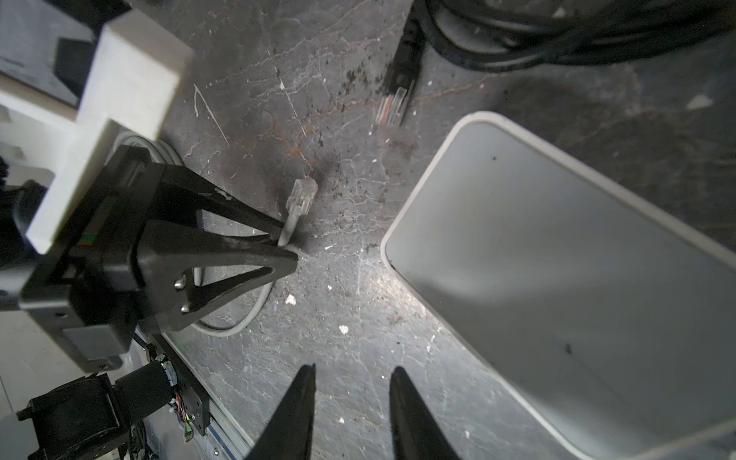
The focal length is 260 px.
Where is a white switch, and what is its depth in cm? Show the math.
Pixel: (558, 279)
Edges: (521, 404), (642, 199)
Size in the image = sqrt((642 - 521)^2 + (404 - 199)^2) = 238 px
Actual size ≈ 7.2 cm
Distance from the camera = focal length * actual size / size in the image = 260 * 7.2 / 238 = 7.9 cm
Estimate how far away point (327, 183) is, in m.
0.157
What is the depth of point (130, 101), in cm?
8.5
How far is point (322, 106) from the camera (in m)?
0.149
